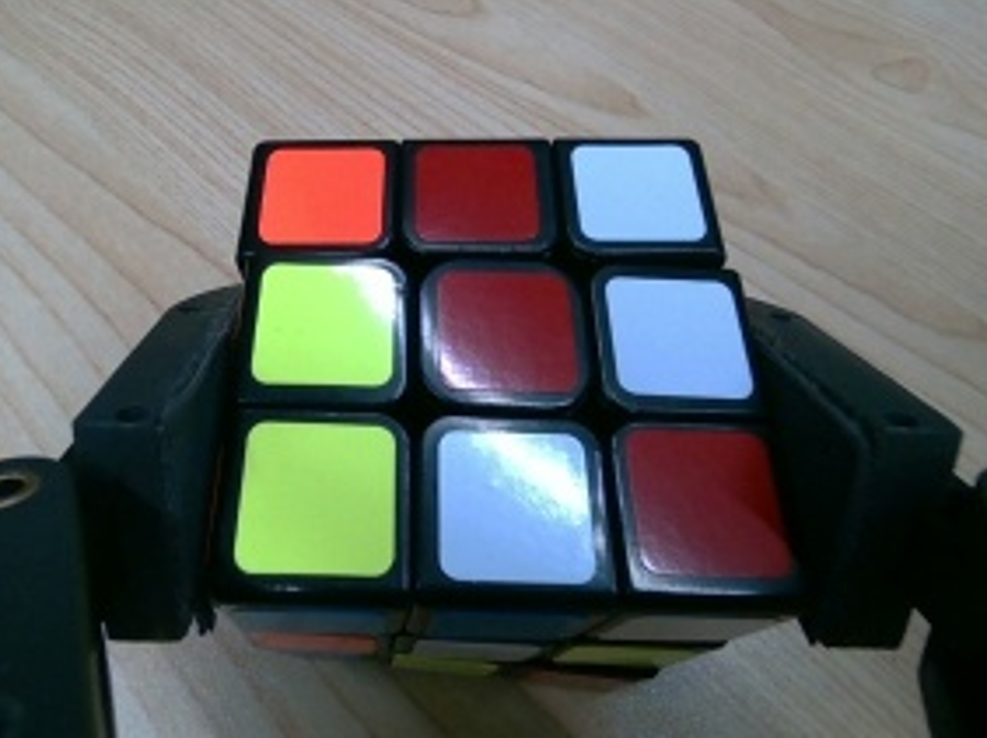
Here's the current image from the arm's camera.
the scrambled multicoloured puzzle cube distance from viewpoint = 0.076 m
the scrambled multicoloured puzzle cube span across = 0.057 m
